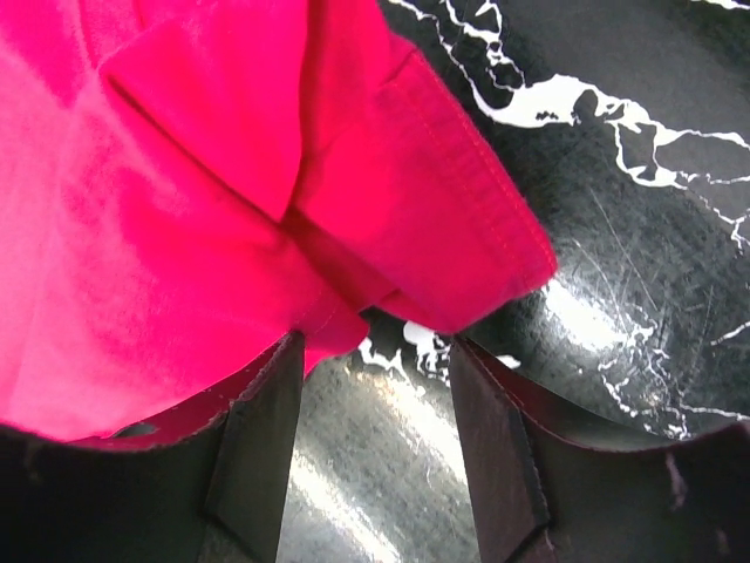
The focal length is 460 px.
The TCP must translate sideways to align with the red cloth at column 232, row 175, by 0.039 m left.
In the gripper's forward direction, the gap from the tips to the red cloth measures 0.024 m.
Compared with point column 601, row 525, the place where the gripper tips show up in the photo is higher.
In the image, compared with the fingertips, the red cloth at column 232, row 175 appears higher.
